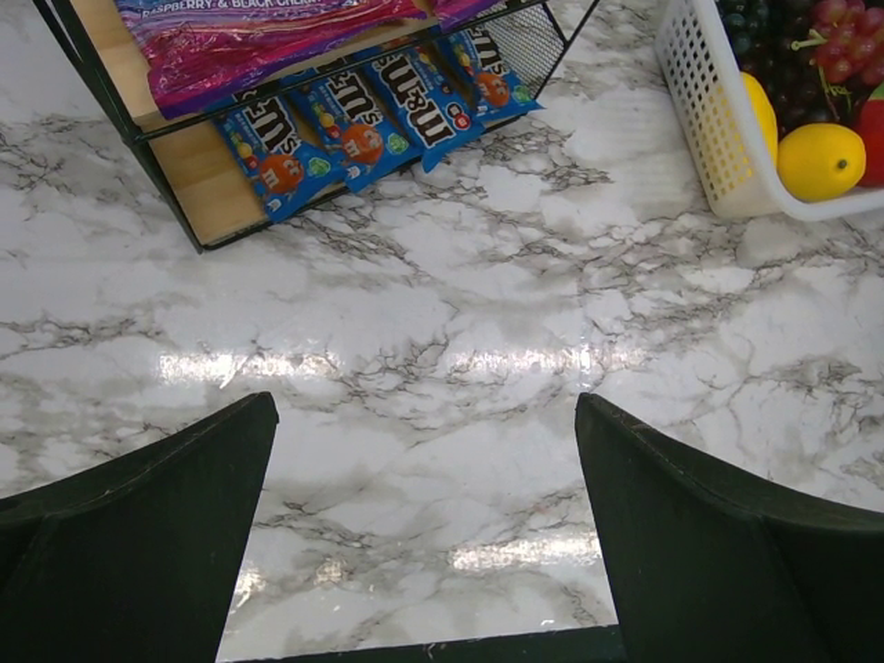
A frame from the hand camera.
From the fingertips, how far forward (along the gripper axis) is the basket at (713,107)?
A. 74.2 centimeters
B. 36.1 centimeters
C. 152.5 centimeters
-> B
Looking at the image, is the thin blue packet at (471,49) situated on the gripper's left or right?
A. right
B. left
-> A
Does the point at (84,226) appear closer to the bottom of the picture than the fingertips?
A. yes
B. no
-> B
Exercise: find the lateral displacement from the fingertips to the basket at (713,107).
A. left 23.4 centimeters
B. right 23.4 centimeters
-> B
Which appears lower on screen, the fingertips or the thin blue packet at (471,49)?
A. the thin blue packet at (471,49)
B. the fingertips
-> B
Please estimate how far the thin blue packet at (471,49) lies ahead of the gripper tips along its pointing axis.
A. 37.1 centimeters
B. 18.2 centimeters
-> A
